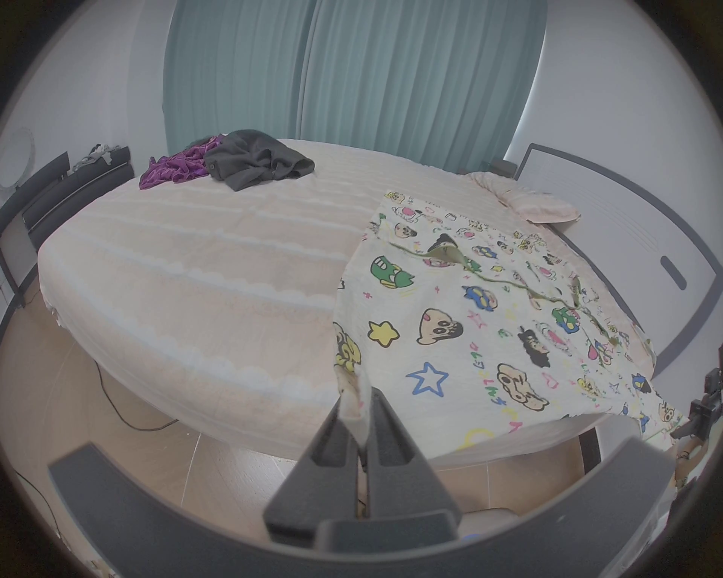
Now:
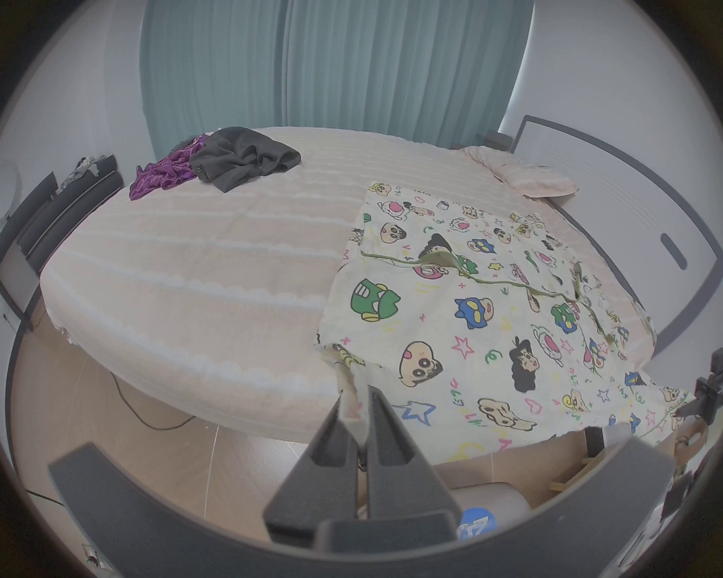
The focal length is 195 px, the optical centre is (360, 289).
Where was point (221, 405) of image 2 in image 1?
[207, 407]
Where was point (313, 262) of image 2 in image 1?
[323, 263]
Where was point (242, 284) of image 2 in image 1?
[245, 277]
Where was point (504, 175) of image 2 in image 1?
[508, 201]
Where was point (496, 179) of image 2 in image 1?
[500, 204]
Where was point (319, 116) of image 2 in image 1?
[332, 133]
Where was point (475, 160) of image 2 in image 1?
[480, 185]
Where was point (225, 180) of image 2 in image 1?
[237, 180]
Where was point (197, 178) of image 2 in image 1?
[209, 176]
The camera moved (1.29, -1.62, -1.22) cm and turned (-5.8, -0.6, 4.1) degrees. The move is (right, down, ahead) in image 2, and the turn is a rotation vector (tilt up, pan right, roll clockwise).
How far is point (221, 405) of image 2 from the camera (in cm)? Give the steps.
Match in image 1: (207, 407)
Lens distortion: too large to triangulate
Estimated depth ≈ 14.1 cm
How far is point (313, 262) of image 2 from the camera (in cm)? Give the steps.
Match in image 1: (323, 263)
Lens distortion: small
With the camera's turn undone = (323, 263) rotated by (5.8, 0.6, -4.1) degrees = (322, 245)
Parallax in y = 245 - 262 = -17 px
Pixels from centre = 245 - 289 = -44 px
Depth = (focal length · move down - pixels from centre · move ahead) / parallax = (195 · (-1.62) - (-44) · (-1.22)) / (-17) = (-315.9 - 53.68) / (-17) = -369.58 / (-17) = 21.7 cm
